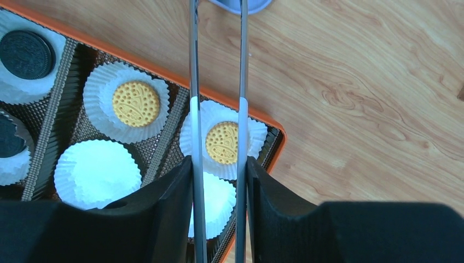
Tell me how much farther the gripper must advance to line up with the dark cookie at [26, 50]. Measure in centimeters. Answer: 12.4 cm
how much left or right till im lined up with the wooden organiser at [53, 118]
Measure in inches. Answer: Left 6.2 in
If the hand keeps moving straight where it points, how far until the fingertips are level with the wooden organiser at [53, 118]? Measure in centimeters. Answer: 6.6 cm
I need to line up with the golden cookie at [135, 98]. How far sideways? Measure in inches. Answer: Left 3.6 in
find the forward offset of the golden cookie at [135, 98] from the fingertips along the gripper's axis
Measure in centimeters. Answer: 10.1 cm
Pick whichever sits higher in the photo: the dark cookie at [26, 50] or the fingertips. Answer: The dark cookie at [26, 50]
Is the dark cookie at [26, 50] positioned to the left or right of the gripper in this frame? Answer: Left
